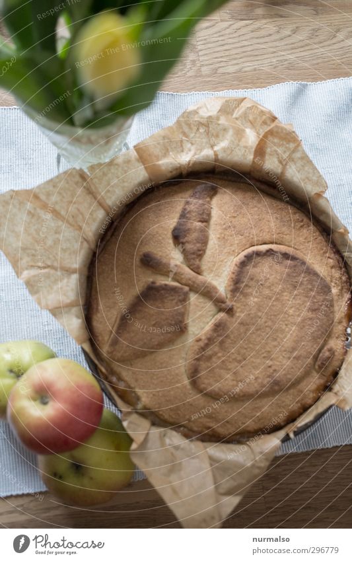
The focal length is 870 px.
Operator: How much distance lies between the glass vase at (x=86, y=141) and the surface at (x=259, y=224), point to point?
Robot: 6.3 inches
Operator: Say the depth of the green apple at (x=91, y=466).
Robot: 28.2 inches
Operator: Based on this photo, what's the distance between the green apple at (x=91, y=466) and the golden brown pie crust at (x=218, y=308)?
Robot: 6.6 inches
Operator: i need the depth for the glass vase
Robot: 28.5 inches
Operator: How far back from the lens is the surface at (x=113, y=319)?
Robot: 27.7 inches
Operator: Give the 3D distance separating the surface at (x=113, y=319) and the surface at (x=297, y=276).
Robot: 6.1 inches
